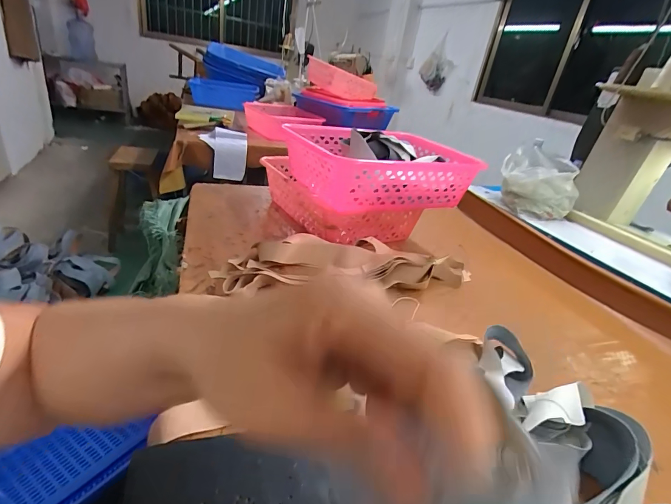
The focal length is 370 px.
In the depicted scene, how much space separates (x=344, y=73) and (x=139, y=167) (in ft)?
3.39

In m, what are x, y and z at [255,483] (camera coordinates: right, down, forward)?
(-0.078, 0.224, 0.357)

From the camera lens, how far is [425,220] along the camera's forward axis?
3.791ft

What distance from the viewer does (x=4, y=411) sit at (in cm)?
25.4

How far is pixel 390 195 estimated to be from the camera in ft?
2.54

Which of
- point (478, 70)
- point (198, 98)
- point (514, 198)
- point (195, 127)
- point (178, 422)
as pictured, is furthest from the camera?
point (478, 70)

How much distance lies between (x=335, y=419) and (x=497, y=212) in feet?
3.64

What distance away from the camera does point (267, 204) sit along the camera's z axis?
1044 millimetres

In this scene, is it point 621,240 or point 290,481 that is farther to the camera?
point 621,240

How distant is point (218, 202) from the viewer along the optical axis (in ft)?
3.28

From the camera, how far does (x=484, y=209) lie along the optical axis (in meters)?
1.15

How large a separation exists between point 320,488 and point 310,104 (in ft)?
5.75

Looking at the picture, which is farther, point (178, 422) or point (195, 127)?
point (195, 127)

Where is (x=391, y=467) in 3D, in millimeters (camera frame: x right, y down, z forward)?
(18, 71, 121)

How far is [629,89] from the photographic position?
875 millimetres

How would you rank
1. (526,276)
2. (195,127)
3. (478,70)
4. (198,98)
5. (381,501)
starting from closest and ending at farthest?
(381,501) < (526,276) < (195,127) < (198,98) < (478,70)

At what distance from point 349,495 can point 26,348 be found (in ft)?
0.97

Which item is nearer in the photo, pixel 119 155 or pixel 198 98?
pixel 119 155

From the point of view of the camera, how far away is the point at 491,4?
6.861 feet

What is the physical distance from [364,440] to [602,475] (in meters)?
0.46

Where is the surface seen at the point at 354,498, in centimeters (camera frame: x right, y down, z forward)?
(1.7, 23.2, 34.7)

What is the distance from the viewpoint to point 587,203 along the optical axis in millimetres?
1119

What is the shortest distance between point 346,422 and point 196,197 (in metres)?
0.98
